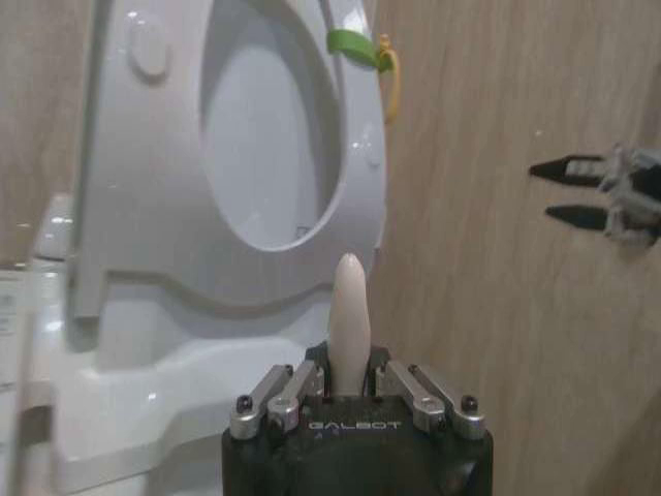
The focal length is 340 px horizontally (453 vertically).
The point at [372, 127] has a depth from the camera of 48 centimeters.
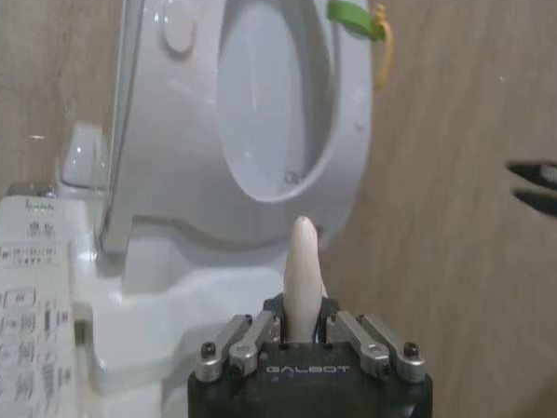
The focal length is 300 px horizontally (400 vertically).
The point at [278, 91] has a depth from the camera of 49 centimeters.
